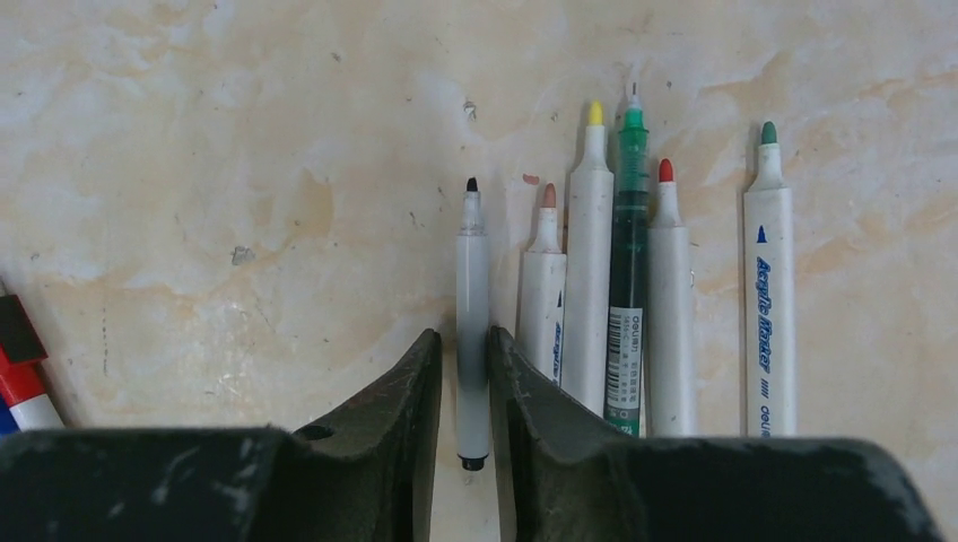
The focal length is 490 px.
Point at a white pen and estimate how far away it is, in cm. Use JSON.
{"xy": [470, 242], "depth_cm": 14.2}
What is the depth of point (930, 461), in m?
0.15
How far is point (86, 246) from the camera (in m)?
0.15
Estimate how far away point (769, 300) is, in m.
0.14
